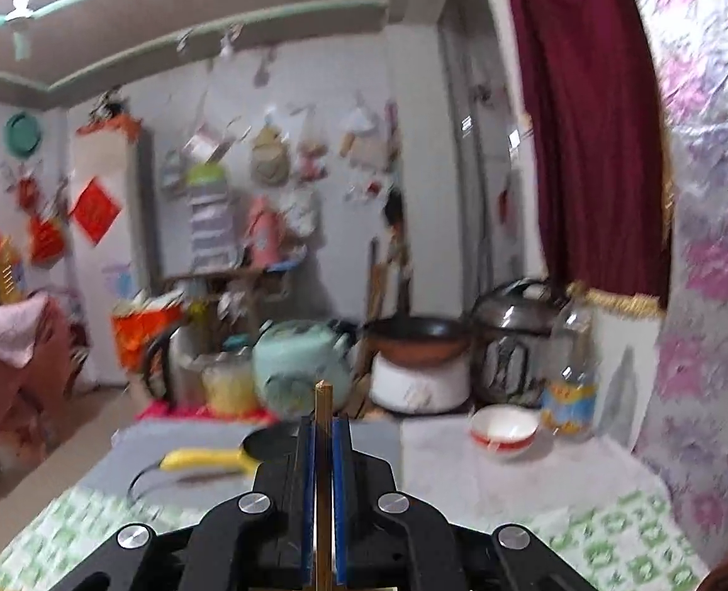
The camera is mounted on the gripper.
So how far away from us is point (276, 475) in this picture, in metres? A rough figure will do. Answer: 0.08
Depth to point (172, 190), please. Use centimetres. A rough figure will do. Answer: 226
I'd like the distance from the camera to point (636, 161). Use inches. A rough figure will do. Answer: 20
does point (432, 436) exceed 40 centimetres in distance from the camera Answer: Yep
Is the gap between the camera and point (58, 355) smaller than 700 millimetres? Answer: Nope
